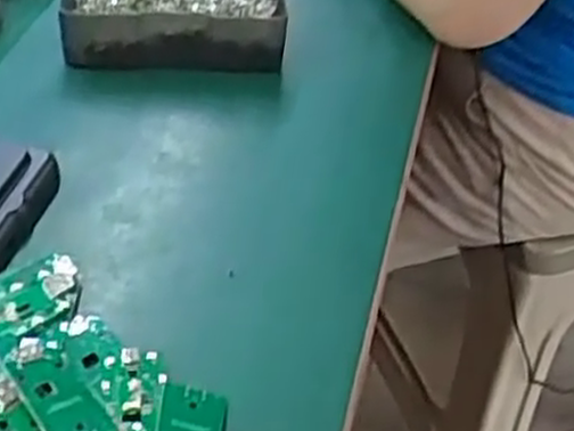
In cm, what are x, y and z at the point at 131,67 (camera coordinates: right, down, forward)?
(-11.2, -10.6, 64.1)

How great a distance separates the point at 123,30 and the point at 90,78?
0.150ft

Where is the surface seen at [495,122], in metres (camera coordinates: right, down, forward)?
(0.190, -0.085, 0.822)

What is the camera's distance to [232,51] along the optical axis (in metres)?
0.65

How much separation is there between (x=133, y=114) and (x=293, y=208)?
0.443 feet

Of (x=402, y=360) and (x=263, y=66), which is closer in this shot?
(x=263, y=66)

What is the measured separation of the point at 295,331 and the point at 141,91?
212 millimetres

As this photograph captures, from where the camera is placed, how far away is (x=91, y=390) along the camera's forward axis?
432 millimetres

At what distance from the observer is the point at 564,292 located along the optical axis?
3.076 feet

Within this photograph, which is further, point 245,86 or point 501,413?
point 501,413

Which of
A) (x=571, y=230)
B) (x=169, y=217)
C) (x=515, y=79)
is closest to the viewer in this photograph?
(x=169, y=217)

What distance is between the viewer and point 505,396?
102.4 cm

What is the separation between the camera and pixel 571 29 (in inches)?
30.17

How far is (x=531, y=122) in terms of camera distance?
32.76 inches

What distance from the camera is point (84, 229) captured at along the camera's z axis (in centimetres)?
52.2

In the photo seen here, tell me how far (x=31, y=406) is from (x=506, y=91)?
56.7cm

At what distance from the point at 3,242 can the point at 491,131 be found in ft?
1.58

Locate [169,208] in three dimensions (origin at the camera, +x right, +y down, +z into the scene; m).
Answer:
(-0.073, -0.005, 0.551)

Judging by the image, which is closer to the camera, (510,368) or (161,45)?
(161,45)

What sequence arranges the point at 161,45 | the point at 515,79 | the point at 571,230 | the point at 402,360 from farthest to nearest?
the point at 402,360, the point at 571,230, the point at 515,79, the point at 161,45

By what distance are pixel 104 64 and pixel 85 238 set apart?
6.74 inches

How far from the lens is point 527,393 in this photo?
1.02m

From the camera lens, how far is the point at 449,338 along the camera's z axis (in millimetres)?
1454
